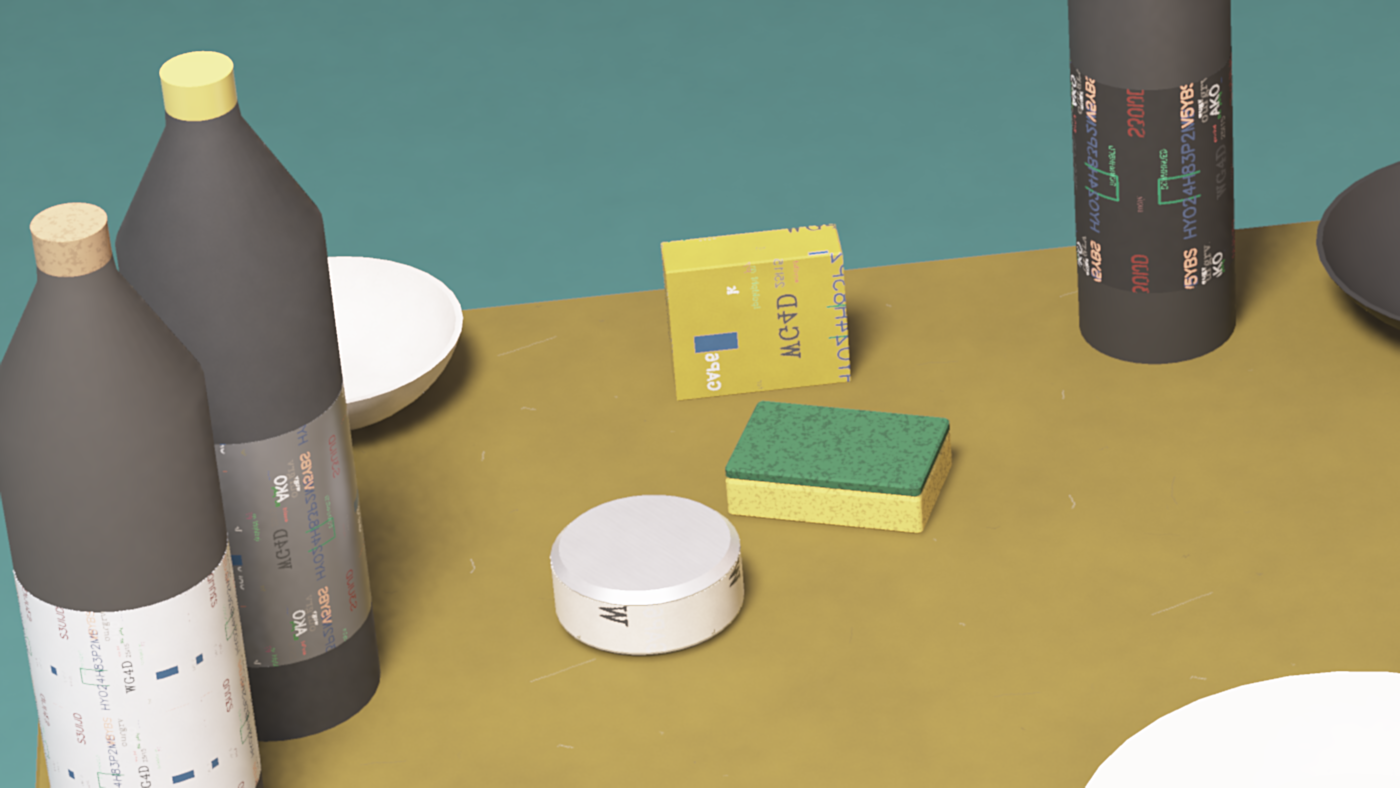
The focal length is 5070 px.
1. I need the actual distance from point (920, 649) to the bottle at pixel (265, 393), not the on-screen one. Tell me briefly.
Approximately 32 cm.
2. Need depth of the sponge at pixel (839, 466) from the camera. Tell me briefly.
232 cm.
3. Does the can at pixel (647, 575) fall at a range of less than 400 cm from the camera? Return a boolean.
True
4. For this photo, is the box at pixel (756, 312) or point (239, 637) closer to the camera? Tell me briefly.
Point (239, 637), I think.
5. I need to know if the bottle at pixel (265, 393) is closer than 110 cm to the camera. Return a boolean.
False
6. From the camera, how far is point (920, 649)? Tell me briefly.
Close to 224 cm.
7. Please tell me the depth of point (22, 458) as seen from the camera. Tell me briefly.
Estimated at 201 cm.
